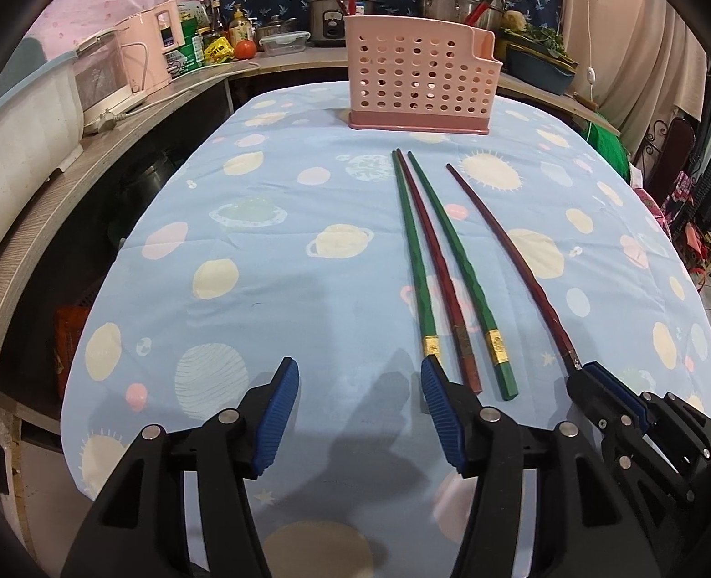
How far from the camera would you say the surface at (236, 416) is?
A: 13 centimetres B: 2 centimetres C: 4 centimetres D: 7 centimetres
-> D
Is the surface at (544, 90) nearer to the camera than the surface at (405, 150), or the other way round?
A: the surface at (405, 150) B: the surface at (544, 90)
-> A
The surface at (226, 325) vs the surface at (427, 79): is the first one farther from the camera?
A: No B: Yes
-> A
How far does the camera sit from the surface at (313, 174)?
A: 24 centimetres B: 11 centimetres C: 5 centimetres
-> A
